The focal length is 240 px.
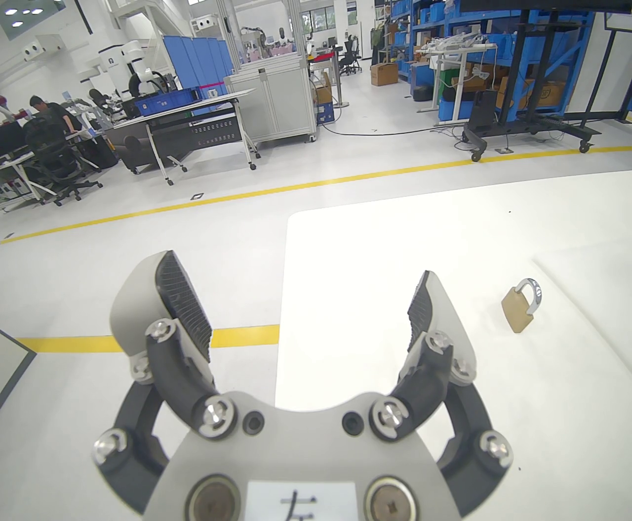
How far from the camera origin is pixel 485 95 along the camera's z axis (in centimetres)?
180.9

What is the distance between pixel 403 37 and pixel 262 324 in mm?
6423

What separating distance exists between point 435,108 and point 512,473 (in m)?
4.064

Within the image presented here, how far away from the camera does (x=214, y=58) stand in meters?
5.035

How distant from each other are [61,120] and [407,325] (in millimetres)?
5248

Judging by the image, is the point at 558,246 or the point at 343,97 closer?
the point at 558,246

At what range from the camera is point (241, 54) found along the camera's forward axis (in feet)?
8.407

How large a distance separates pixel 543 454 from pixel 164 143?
11.405 feet

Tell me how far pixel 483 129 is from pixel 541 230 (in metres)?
2.282

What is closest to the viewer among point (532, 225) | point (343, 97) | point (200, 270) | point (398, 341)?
point (398, 341)

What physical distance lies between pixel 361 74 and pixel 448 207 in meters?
7.416

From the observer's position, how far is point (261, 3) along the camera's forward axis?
2.445 metres

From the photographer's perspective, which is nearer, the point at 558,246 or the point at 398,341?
the point at 398,341

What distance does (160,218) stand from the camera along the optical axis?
7.242ft

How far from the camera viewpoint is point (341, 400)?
0.818ft

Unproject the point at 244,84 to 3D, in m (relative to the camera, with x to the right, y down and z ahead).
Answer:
(-0.723, -2.018, 2.599)

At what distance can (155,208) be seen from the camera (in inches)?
93.82

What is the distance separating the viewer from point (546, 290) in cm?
29.6

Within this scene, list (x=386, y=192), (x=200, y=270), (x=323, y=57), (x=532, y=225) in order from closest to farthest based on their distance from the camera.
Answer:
(x=532, y=225) < (x=200, y=270) < (x=386, y=192) < (x=323, y=57)

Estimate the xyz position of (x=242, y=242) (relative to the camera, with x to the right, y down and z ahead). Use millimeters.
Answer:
(-471, -138, 1714)

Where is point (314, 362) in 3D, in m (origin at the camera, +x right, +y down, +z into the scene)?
(0.009, 0.123, 0.285)

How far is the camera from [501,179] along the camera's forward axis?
1714mm

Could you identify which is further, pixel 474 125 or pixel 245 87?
pixel 245 87
